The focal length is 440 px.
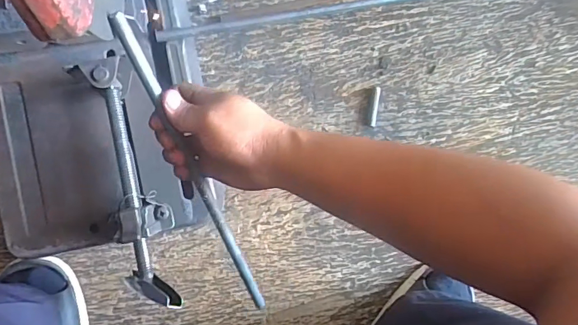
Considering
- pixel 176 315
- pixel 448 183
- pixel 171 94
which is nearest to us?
pixel 448 183

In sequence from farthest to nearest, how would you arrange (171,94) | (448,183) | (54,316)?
(54,316) → (171,94) → (448,183)

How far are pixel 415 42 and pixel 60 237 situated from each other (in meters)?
0.540

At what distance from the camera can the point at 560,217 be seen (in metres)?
0.248

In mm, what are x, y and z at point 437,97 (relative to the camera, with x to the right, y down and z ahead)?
(216, -95, 650)

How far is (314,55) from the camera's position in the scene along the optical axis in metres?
0.635

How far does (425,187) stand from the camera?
0.294 m

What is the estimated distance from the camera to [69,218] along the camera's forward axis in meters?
0.533

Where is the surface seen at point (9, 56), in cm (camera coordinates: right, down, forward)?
(-33.0, -12.6, 52.6)

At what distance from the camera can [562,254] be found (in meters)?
0.246

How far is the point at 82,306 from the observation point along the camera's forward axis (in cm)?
59.0

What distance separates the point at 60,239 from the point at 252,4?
0.396 m

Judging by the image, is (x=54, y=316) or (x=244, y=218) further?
(x=244, y=218)

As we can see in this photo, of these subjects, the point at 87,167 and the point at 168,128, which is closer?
the point at 168,128

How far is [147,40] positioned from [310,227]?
32.9 centimetres

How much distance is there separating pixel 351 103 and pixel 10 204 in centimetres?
45.3

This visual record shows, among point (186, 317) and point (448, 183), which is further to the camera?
point (186, 317)

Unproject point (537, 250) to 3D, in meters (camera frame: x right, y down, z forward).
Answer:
(0.140, 0.049, 0.250)

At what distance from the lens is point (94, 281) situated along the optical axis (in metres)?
0.598

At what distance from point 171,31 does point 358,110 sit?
0.276 m

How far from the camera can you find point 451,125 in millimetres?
654

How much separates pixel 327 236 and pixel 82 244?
1.051 ft

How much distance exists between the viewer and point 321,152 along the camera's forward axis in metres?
0.342
